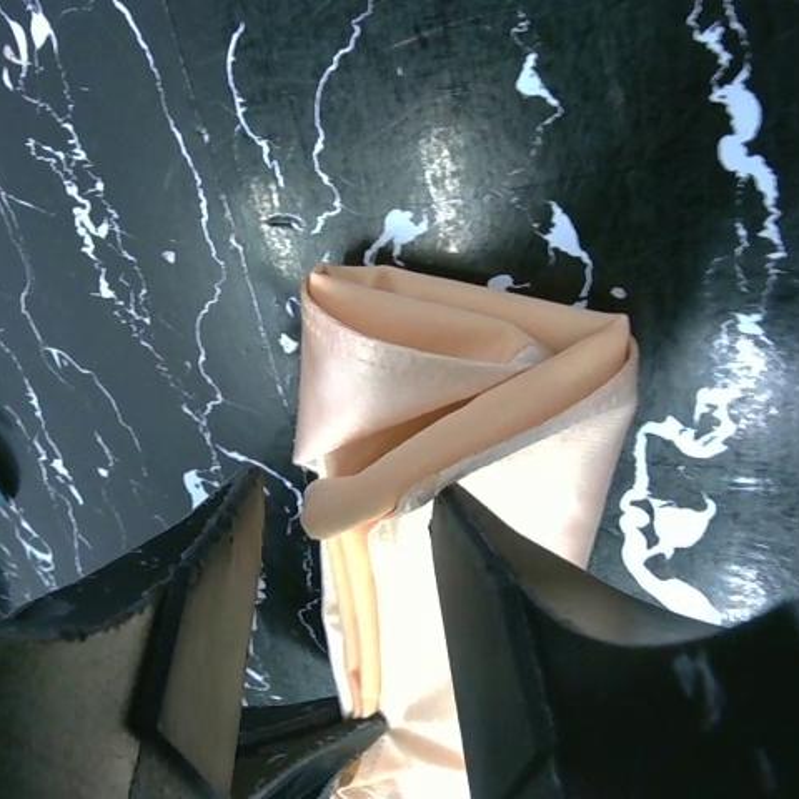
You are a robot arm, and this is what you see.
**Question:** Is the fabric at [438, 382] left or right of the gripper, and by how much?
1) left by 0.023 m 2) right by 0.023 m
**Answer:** 2

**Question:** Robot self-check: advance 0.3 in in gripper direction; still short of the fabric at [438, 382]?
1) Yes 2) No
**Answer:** 1

